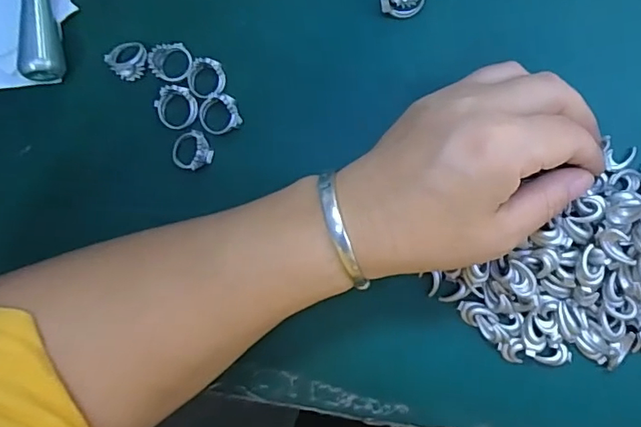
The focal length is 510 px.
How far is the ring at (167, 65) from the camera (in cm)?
28.6
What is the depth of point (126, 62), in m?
0.283
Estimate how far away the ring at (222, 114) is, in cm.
28.1
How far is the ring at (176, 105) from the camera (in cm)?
28.2
